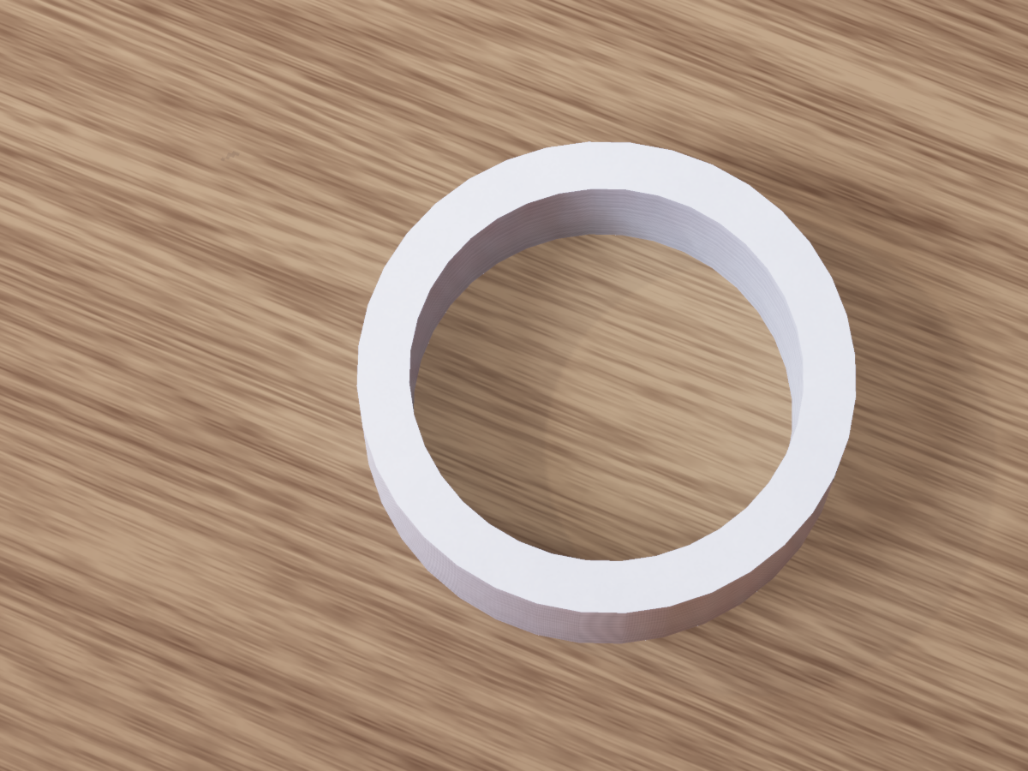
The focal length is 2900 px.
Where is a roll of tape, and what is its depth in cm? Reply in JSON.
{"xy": [636, 208], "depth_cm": 57.9}
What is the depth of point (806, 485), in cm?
55.1
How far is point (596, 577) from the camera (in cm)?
54.5
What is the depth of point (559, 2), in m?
0.611
